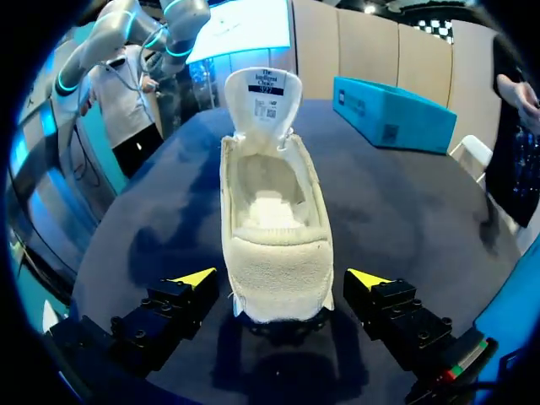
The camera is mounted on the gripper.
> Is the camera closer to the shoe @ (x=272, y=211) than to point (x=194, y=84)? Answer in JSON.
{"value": true}
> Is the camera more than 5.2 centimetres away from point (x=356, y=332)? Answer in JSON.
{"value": true}
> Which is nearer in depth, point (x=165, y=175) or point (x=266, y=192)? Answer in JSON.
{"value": "point (x=266, y=192)"}
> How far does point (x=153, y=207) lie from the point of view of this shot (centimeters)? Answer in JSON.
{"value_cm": 26.1}
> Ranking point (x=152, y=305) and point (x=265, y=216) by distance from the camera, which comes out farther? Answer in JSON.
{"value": "point (x=265, y=216)"}
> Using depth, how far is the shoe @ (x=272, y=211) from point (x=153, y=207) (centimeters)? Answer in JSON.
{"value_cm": 22.7}
